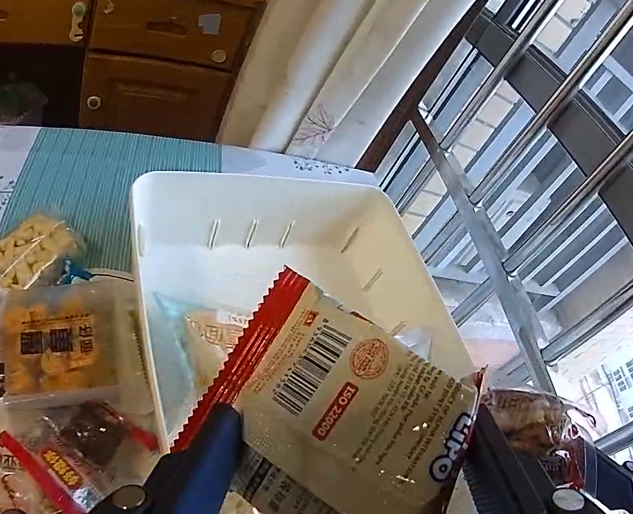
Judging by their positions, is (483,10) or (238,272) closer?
(238,272)

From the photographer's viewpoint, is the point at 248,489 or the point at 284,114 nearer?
the point at 248,489

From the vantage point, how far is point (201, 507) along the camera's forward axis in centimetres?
7.8

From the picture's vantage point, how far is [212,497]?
85 millimetres

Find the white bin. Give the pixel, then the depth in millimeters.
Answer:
[263, 205], 407 millimeters

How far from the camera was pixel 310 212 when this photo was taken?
437mm

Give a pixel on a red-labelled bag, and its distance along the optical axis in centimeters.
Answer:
(64, 468), 21.8 centimeters

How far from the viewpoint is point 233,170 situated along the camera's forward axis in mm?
512

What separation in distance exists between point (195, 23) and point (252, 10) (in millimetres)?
121

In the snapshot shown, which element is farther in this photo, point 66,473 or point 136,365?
point 136,365

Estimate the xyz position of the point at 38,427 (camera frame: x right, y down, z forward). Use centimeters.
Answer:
(-18.5, 10.5, 22.9)

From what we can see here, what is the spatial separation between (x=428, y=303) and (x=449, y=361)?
56 mm

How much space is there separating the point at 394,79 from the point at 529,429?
427mm

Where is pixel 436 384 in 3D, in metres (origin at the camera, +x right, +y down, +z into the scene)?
(0.030, 0.031, 0.102)

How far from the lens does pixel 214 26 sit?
819 millimetres

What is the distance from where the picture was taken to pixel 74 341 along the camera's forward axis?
26.0 centimetres

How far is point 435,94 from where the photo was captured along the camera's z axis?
0.683 meters

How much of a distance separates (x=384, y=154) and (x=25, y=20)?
2.699ft

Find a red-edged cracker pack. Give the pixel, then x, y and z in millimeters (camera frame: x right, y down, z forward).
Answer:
(348,411), at (8, 39, 106)

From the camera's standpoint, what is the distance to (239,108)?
0.563 m
